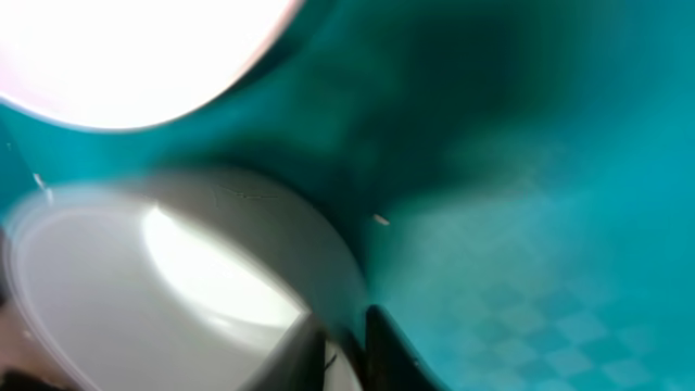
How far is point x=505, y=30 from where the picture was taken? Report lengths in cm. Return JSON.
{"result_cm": 8.3}
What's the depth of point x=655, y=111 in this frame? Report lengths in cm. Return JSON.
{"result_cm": 8.3}
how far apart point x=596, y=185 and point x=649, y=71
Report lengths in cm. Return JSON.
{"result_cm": 3.0}
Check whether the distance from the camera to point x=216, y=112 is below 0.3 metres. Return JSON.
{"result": true}
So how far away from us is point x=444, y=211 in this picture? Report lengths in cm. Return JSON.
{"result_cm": 11.0}
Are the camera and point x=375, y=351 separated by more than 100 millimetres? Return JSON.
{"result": false}
